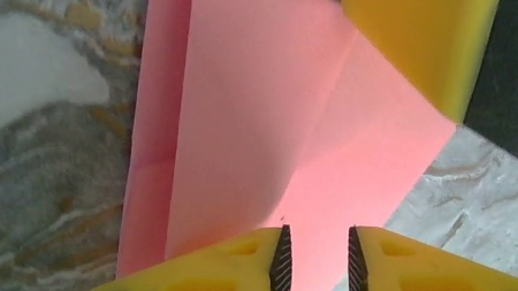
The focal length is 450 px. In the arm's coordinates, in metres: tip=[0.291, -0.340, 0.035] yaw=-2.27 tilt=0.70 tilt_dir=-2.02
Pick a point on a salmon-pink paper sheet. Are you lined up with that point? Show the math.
Salmon-pink paper sheet: at (282, 123)
Where the gripper would land if lowered straight down: (268, 211)
Offset right in the picture ≈ 0.004 m
Offset up in the picture ≈ 0.022 m
Picture right, in the arm's axes = (cos(yaw), sin(yaw)) = (cos(-2.27), sin(-2.27)) = (-0.644, -0.765)
Picture up, in the arm's axes = (-sin(yaw), cos(yaw)) = (0.765, -0.644)
Move = offset right · picture right + offset up · picture up = 0.004 · (-0.644, -0.765) + 0.022 · (0.765, -0.644) = (0.014, -0.017) m
Goal = tip + move = (0.291, -0.340) + (0.014, -0.017) = (0.305, -0.357) m
Length of the move = √(0.014² + (-0.017)²) = 0.022 m
Lined up (within 0.02 m)? 0.022 ≥ 0.02, so no
